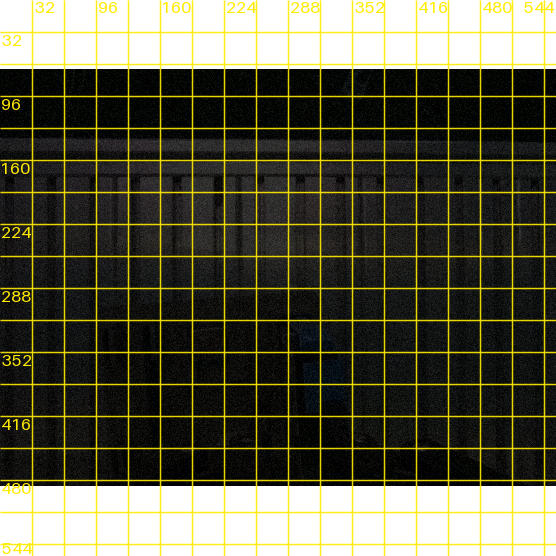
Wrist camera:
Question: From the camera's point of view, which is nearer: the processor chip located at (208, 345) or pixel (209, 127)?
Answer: The processor chip located at (208, 345), it seems.

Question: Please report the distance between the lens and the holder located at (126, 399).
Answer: Roughly 0.318 meters from the viewpoint.

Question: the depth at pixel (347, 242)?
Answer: Around 0.338 meters.

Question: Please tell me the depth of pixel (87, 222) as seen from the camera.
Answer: I'd estimate 0.329 meters.

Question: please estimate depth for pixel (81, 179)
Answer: Close to 0.329 meters.

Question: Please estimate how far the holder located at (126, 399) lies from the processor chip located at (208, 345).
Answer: Estimated: 0.094 meters.

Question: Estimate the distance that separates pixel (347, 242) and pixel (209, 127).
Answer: roughly 1.009 meters

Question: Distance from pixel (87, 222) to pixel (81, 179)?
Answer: It's about 0.042 meters.

